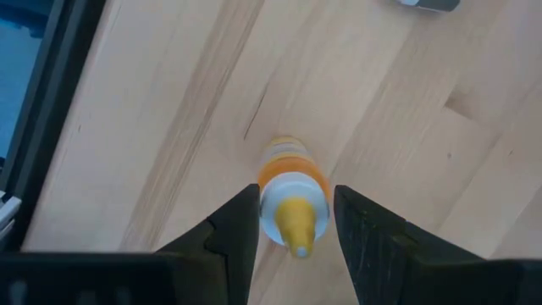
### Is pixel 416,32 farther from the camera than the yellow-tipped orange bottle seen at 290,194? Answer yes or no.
Yes.

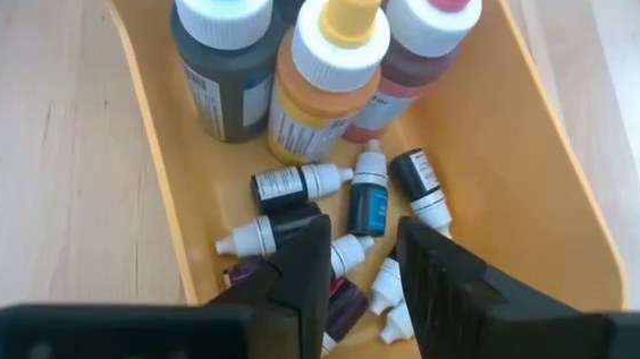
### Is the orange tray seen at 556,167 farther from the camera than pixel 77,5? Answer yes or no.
No.

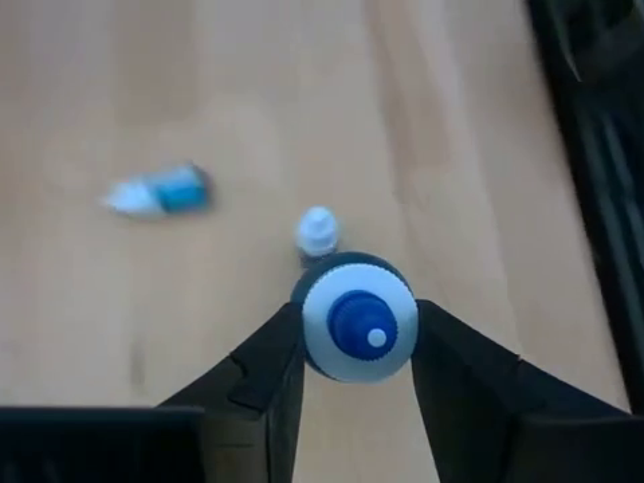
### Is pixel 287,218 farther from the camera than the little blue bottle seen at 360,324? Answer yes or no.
Yes.

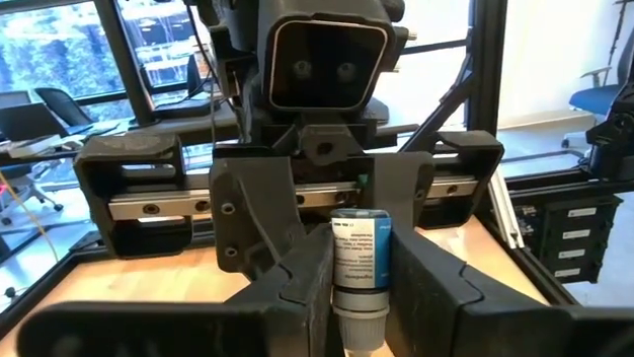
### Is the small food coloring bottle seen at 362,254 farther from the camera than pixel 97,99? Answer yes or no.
No.

